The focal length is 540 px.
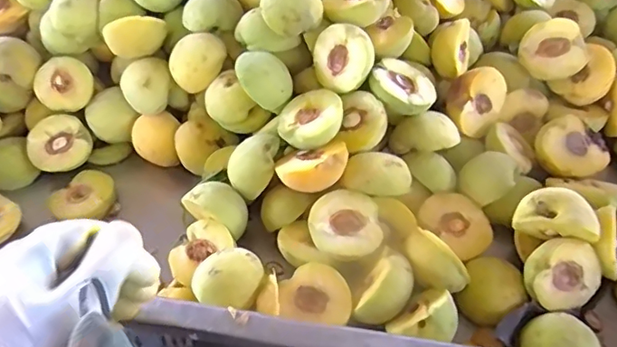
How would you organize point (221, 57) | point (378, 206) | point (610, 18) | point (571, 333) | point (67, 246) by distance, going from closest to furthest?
point (67, 246), point (571, 333), point (378, 206), point (221, 57), point (610, 18)

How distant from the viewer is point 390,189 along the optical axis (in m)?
0.45

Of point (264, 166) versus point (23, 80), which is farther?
point (23, 80)

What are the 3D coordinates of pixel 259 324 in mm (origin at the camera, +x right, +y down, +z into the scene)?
(-34, 105, 377)

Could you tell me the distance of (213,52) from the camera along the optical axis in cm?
50.4

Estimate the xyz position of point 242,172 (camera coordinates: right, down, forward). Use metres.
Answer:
(-0.057, -0.001, 0.462)

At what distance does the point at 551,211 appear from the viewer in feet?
1.32

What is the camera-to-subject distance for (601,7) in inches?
25.05

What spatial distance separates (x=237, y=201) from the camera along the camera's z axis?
0.46m

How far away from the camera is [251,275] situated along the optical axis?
1.352 feet

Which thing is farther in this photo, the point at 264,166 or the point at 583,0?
the point at 583,0

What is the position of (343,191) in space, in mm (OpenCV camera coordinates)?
(29, 15, 451)

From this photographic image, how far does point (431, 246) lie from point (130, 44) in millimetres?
342

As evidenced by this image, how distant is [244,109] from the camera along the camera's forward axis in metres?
0.50

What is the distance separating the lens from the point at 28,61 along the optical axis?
1.777ft

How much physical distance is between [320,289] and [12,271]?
209 millimetres

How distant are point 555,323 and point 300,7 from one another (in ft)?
1.08

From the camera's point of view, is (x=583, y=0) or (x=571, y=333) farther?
(x=583, y=0)

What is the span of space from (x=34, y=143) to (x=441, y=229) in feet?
1.33

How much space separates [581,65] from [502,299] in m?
0.26

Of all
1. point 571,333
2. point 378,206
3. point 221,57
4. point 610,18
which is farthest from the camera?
point 610,18

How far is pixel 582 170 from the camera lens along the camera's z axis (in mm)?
497

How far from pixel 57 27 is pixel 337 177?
12.78 inches
